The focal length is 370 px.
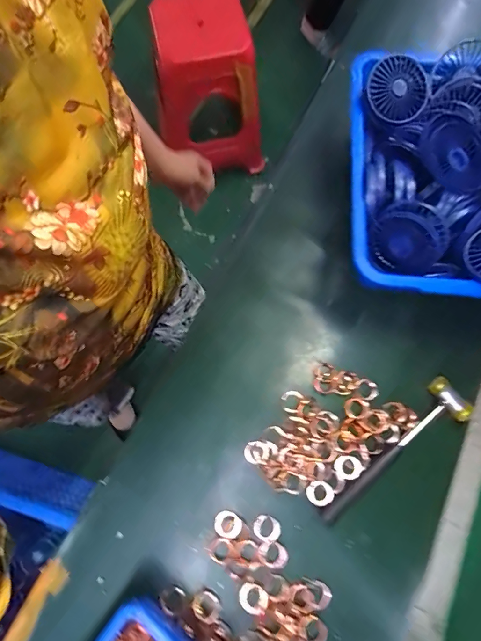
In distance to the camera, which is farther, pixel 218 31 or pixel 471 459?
pixel 218 31

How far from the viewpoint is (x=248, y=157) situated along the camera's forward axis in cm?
129.0

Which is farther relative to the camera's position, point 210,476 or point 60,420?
point 60,420

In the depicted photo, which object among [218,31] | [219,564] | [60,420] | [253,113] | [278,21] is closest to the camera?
[219,564]

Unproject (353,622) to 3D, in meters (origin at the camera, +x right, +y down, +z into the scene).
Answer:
(0.129, 0.344, 0.417)

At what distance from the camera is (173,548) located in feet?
1.444

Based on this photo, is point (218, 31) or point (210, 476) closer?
point (210, 476)

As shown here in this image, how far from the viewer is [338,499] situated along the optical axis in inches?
17.88

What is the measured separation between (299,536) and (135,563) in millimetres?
199

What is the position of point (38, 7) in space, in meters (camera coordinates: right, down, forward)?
(-0.101, -0.157, 0.183)

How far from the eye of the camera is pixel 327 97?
64.8 cm

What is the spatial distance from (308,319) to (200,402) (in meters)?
0.196

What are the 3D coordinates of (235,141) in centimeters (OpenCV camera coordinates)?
(-1.6, -58.8, 120.2)

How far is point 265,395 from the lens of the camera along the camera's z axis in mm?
499

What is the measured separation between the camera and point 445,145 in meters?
0.445

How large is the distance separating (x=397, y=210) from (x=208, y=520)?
446 millimetres

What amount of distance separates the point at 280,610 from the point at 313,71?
1704mm

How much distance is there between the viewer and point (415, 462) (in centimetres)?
46.7

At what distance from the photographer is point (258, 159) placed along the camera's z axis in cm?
131.8

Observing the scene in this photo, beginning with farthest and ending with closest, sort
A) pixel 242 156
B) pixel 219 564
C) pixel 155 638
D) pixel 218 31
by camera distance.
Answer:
1. pixel 242 156
2. pixel 218 31
3. pixel 219 564
4. pixel 155 638

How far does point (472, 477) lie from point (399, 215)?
0.351 meters

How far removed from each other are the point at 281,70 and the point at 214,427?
1612mm

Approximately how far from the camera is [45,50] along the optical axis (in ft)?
0.623
